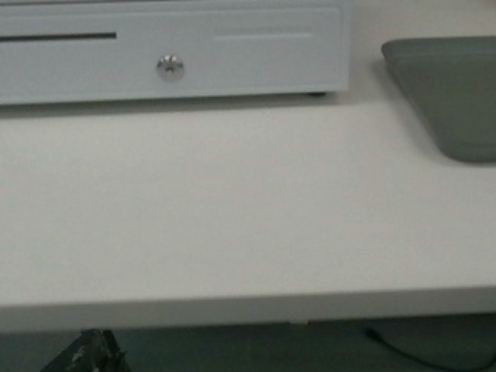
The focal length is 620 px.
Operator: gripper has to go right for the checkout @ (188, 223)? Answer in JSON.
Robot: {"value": false}
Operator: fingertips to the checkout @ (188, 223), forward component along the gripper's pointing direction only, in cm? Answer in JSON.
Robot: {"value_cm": 25.6}
